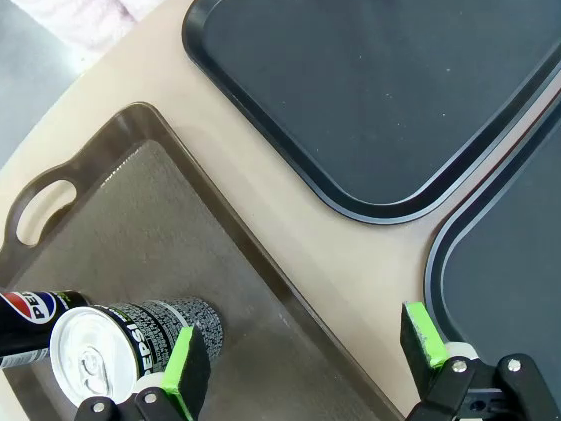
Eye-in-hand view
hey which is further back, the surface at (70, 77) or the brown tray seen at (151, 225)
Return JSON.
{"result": "surface at (70, 77)"}
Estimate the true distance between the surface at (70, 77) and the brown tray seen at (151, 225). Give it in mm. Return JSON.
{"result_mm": 1133}
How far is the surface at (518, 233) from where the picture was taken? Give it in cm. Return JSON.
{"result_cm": 22}
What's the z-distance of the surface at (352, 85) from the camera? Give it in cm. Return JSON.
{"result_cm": 25}
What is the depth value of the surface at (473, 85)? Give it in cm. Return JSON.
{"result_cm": 24}
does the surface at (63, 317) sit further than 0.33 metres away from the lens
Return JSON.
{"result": false}
